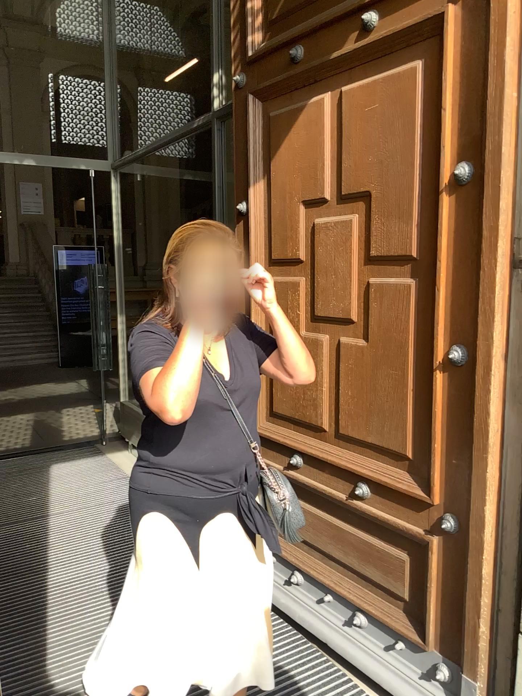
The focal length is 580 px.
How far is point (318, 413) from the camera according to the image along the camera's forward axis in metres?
2.28

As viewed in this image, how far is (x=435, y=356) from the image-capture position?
5.80 ft

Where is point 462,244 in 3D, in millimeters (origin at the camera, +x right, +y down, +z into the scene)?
(576, -272, 1651)

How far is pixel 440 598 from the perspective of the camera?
1829mm

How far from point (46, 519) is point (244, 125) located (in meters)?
2.50

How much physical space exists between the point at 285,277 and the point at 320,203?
1.15 feet

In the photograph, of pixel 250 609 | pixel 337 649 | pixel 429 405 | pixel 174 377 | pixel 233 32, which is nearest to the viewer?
pixel 174 377

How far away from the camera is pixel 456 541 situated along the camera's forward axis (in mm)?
1777

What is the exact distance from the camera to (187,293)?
1354mm

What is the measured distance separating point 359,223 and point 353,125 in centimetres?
33

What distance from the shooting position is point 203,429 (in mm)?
1473

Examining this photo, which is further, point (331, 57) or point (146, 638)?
point (331, 57)

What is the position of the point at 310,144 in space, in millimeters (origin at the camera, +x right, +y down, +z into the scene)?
(186, -731, 2162)

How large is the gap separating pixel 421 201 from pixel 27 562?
253 centimetres

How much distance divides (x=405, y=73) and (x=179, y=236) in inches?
35.6

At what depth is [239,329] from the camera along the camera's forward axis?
64.6 inches

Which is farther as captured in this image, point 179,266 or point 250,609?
point 250,609

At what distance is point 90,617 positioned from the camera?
2480 millimetres

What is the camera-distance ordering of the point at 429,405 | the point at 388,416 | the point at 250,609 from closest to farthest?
the point at 250,609 → the point at 429,405 → the point at 388,416

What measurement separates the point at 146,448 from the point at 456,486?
94 centimetres

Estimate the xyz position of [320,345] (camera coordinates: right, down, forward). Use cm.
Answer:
(23, 2, 221)

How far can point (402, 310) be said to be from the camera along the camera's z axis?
1.87 metres
